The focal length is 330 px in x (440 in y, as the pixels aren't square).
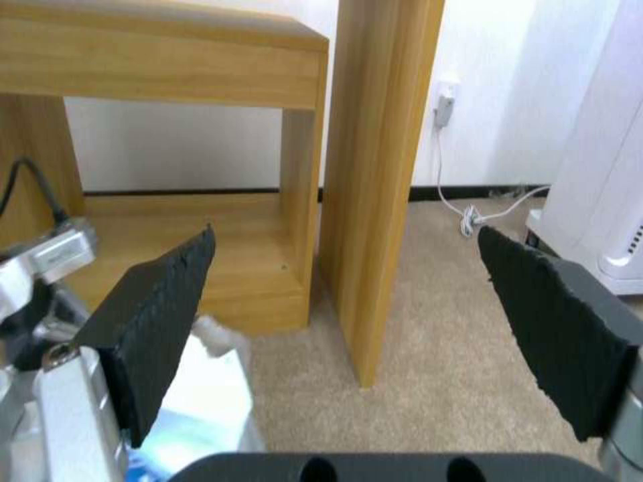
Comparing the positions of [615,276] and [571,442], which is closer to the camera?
[571,442]

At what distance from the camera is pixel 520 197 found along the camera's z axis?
1469mm

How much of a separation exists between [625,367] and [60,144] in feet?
3.390

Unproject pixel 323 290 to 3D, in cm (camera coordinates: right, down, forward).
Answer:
(0.4, 10.6, 89.7)

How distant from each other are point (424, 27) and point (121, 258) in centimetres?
71.0

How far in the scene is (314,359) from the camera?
732 millimetres

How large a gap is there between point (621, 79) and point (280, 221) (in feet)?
3.083

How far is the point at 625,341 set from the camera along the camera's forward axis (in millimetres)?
71

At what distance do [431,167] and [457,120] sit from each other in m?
0.164

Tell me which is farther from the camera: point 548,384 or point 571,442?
point 571,442

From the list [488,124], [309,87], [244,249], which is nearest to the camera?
[309,87]

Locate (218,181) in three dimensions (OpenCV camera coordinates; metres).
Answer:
(-0.357, -0.149, 1.141)

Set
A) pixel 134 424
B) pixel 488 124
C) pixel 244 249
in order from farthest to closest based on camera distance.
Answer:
pixel 488 124
pixel 244 249
pixel 134 424

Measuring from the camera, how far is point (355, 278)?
27.40 inches

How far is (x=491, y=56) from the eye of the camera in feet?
3.995

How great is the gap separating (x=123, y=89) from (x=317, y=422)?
0.542 m

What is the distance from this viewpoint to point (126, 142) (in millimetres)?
1010

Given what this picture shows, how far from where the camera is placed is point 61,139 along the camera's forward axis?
0.807 m

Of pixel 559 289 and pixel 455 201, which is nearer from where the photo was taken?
pixel 559 289

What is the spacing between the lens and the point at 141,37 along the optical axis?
48.8cm

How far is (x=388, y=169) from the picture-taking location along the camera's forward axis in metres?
0.542

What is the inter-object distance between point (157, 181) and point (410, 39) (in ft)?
2.996

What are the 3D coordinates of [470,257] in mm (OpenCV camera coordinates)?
(499, 47, 1095)
